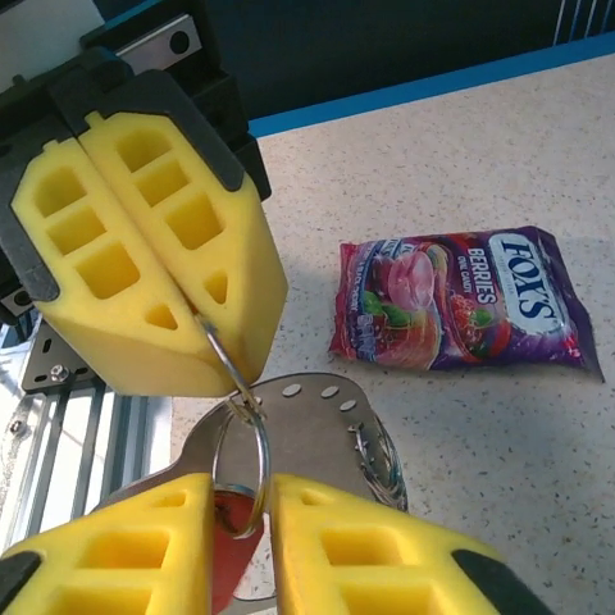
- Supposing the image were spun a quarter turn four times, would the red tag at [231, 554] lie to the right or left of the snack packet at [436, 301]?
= left
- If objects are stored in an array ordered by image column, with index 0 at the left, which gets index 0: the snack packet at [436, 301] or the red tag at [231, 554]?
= the red tag
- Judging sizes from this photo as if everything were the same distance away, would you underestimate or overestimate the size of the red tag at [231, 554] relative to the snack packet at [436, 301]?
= overestimate
